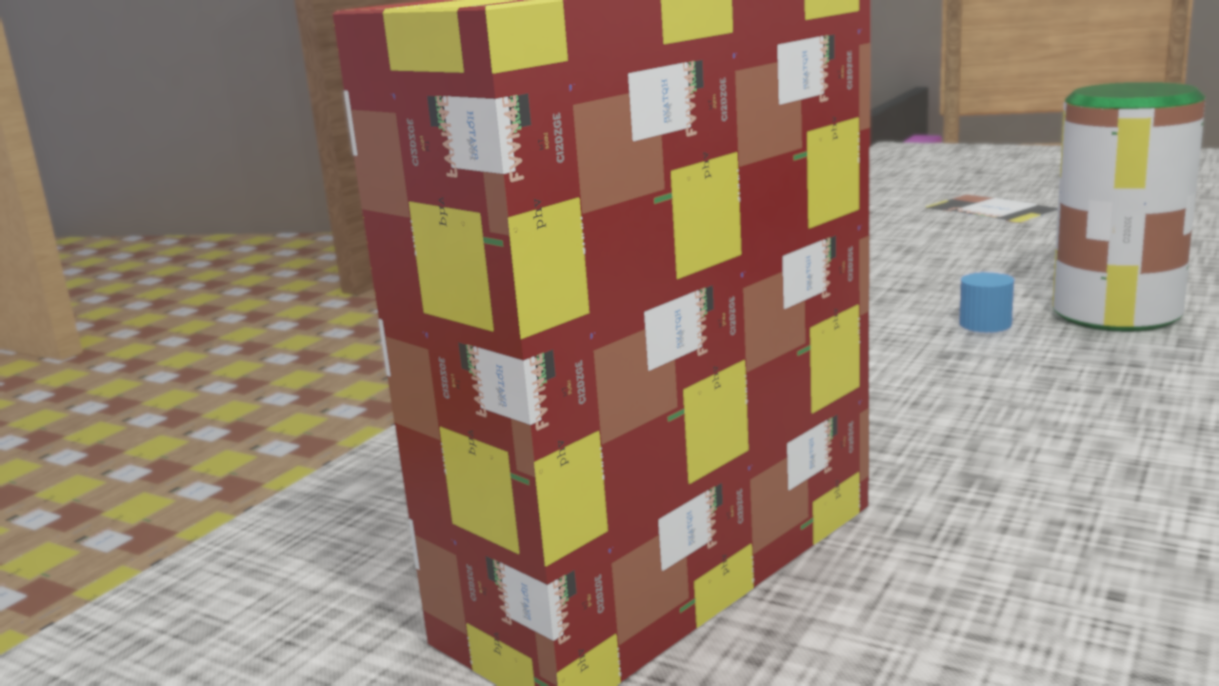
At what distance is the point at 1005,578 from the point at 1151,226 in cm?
27.1

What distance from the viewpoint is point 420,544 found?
354 mm

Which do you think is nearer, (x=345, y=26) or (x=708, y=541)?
(x=345, y=26)

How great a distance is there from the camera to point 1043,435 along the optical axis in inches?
19.03

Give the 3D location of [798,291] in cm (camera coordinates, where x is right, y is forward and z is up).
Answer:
(6.3, 37.3, 1.7)

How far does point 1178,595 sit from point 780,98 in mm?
206

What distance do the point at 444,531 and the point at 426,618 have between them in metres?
0.04

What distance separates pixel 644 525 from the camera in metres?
0.34

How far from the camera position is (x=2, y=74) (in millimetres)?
2595

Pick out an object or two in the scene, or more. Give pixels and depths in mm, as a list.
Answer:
- cap [987,302]: 602 mm

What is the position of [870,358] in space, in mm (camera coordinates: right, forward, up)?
(136, 584, -8)

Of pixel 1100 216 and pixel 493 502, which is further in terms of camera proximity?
pixel 1100 216

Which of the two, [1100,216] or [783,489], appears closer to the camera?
[783,489]

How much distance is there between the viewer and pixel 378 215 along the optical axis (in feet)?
1.04

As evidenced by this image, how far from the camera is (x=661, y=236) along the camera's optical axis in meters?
0.32

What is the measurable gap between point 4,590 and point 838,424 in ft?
5.67

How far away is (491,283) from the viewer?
289 mm

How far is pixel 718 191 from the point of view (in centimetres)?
33.3
